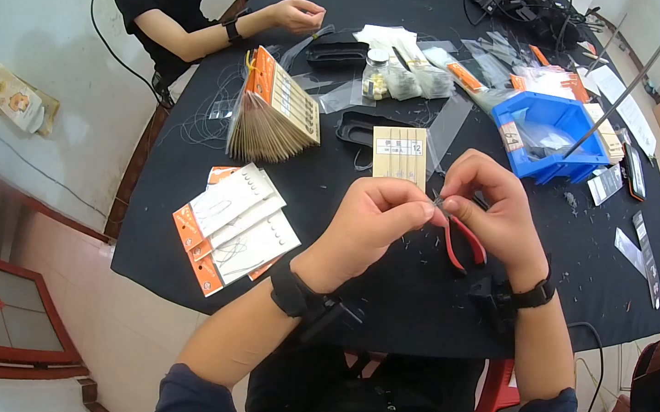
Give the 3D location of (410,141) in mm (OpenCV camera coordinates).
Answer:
(104, -83, 348)

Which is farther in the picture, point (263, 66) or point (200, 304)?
point (200, 304)

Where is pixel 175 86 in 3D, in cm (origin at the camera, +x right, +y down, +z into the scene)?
(-45.0, -34.7, 67.9)

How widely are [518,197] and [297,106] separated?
10.83 inches

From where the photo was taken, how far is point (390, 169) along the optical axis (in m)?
0.354

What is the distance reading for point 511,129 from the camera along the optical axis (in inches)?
13.50

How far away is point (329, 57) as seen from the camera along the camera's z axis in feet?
1.476

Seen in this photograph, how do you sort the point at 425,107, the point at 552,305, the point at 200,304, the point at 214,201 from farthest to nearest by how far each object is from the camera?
the point at 425,107 > the point at 214,201 > the point at 200,304 > the point at 552,305

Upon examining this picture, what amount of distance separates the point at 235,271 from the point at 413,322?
0.226m

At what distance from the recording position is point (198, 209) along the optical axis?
35.4 centimetres

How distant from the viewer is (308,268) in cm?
24.7

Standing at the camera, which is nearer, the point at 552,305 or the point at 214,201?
the point at 552,305

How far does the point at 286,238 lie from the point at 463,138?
29.7 centimetres

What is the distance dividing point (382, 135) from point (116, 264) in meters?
0.445

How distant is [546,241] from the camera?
321 mm

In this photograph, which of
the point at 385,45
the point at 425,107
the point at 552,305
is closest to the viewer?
the point at 552,305

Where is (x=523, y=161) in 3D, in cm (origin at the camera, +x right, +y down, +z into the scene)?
(26.7, -6.2, 32.2)

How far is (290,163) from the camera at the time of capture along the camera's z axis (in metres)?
0.387

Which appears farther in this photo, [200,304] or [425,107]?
[425,107]

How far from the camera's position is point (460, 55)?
452mm

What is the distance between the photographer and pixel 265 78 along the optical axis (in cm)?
28.6

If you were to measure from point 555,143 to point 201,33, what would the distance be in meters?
0.669

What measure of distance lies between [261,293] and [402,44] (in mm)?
478
